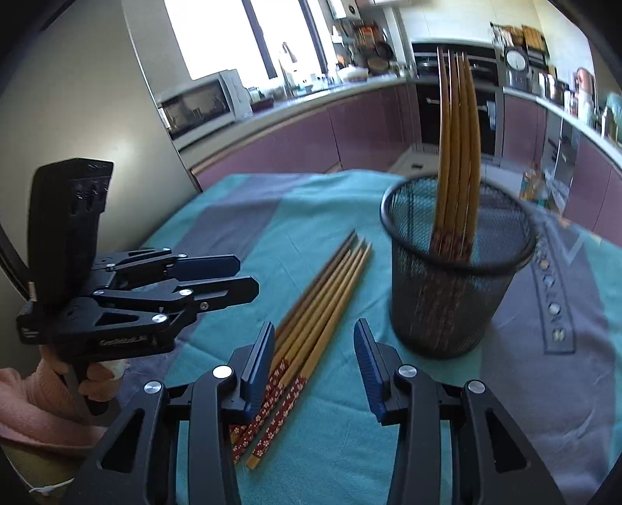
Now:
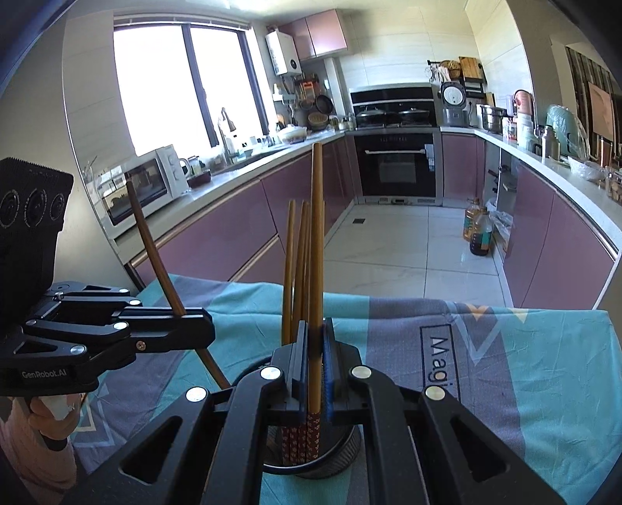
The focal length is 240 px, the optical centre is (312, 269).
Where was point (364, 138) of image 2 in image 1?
[425, 87]
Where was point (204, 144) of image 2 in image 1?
[263, 76]
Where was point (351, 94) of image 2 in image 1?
[412, 44]
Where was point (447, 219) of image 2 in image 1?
[504, 179]
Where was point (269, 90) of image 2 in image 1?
[328, 32]
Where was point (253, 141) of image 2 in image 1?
[313, 78]
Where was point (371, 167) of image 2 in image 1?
[432, 116]
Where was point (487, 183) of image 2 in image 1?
[546, 151]
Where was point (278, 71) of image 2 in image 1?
[336, 14]
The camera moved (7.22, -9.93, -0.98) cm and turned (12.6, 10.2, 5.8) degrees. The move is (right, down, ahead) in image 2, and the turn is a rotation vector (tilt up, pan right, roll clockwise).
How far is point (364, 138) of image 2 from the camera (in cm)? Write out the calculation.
Same point in image 1: (425, 87)
Lens distortion: too large to triangulate
Depth ≈ 199.5 cm
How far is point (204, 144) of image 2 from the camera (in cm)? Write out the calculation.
Same point in image 1: (263, 76)
Lens distortion: too large to triangulate
Depth ≈ 148.9 cm
